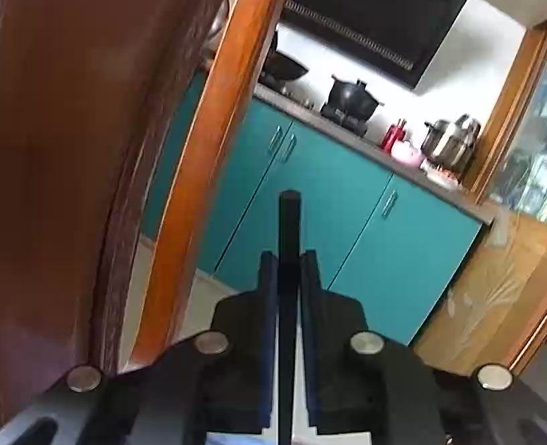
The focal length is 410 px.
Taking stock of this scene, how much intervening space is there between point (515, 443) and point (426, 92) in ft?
7.12

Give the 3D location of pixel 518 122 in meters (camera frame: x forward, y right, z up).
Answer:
(1.683, 1.177, 0.442)

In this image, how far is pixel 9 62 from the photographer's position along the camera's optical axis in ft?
0.33

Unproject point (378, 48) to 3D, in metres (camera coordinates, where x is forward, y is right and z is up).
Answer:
(1.869, 0.524, 0.852)

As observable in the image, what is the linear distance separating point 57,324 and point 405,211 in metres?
1.52

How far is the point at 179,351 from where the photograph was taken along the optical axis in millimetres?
80

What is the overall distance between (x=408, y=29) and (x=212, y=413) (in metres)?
2.02

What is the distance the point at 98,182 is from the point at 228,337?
0.420ft

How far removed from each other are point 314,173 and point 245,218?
1.080 feet

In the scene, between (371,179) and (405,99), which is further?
(405,99)

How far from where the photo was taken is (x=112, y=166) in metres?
0.19

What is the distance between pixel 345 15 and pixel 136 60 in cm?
192.3

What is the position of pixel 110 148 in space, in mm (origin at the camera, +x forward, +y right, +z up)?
(182, -77, 33)

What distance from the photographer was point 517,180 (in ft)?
4.87

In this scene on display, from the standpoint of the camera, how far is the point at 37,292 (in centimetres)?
16.1

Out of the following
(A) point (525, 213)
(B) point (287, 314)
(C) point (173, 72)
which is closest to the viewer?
(B) point (287, 314)

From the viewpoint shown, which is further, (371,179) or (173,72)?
(371,179)

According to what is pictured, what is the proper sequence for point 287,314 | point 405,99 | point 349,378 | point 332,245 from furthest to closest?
point 405,99, point 332,245, point 287,314, point 349,378

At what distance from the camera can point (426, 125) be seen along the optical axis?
6.084 ft

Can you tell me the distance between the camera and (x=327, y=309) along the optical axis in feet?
0.33

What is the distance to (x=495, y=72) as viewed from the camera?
191.5 cm

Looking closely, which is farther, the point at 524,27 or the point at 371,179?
the point at 524,27

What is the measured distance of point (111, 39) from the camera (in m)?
0.15
